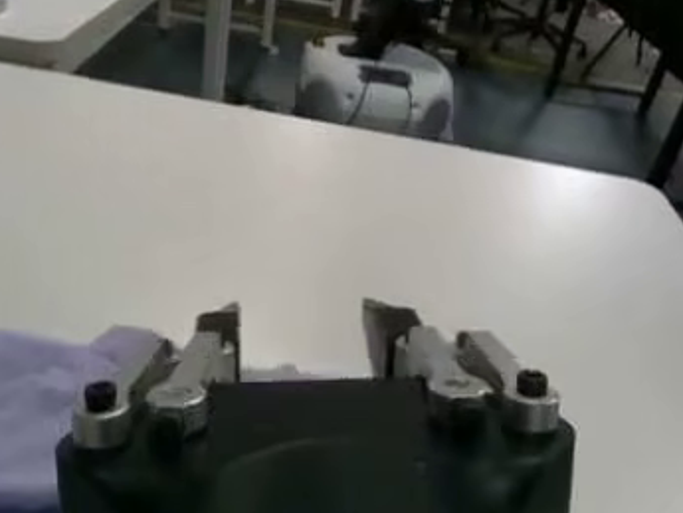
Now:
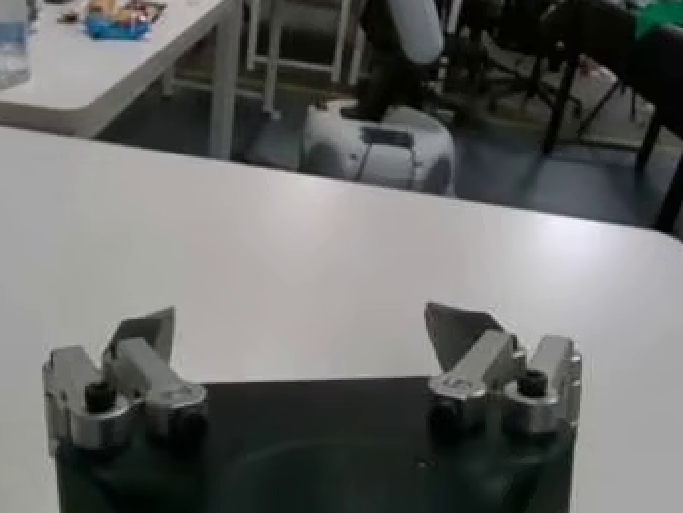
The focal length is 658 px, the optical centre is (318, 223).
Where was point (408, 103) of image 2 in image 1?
[408, 42]
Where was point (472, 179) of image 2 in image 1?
[470, 121]
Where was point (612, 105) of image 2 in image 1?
[618, 49]
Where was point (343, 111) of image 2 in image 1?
[341, 48]
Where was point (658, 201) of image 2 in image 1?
[656, 148]
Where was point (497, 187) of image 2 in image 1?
[496, 129]
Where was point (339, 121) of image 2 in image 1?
[337, 59]
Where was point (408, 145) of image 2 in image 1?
[406, 85]
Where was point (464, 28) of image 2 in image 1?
out of view
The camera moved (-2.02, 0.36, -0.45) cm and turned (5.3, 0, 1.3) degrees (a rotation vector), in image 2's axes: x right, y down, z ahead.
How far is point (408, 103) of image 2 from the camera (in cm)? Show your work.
In image 1: (408, 42)
Lens distortion: small
Corrected for the turn = (408, 42) rotated by (-5.3, 0, -1.3) degrees = (403, 104)
Disparity in x = 403 - 408 = -5 px, too small to triangulate
Estimated depth ≈ 272.9 cm
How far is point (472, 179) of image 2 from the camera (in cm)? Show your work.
In image 1: (470, 121)
Lens distortion: small
Corrected for the turn = (470, 121) rotated by (-5.3, 0, -1.3) degrees = (467, 179)
Disparity in x = 467 - 472 = -5 px, too small to triangulate
Estimated depth ≈ 278.9 cm
